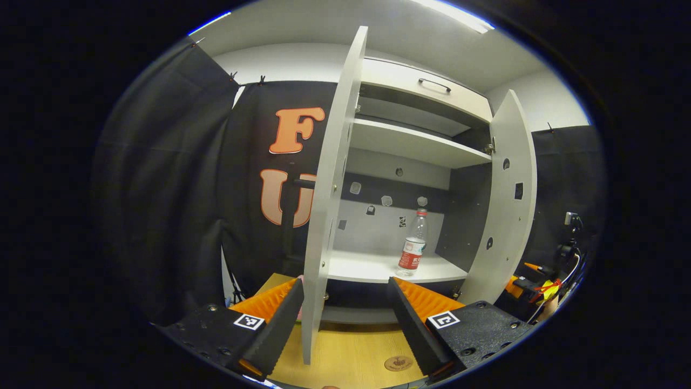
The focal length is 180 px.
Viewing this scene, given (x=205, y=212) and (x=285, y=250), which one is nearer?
(x=205, y=212)

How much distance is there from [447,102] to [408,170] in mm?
373

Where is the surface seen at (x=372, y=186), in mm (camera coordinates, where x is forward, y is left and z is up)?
(695, -113, 47)

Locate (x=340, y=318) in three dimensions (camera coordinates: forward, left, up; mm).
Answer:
(417, 13, -436)

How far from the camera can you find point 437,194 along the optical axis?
0.697 meters

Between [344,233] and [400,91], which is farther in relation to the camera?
[344,233]

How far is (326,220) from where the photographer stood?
0.500 ft

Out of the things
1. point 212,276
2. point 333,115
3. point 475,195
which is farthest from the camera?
point 212,276

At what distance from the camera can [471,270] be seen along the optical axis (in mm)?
400

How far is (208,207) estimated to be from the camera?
0.702m

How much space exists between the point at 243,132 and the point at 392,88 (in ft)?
2.794

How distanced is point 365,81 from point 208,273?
1.199 m

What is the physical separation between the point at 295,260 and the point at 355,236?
0.448 metres

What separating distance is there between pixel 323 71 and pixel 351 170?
34.51 inches

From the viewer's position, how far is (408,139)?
0.460 m

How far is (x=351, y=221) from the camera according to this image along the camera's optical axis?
0.698 metres

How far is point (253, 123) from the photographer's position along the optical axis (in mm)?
844

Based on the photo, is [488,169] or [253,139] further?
[253,139]

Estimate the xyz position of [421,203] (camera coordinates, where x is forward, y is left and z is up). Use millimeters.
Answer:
(698, -332, -36)

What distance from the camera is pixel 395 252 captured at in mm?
684

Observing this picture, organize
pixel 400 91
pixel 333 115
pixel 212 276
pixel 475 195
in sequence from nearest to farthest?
pixel 333 115, pixel 400 91, pixel 475 195, pixel 212 276

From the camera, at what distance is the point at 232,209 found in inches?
32.24

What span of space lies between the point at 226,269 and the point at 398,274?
1010mm
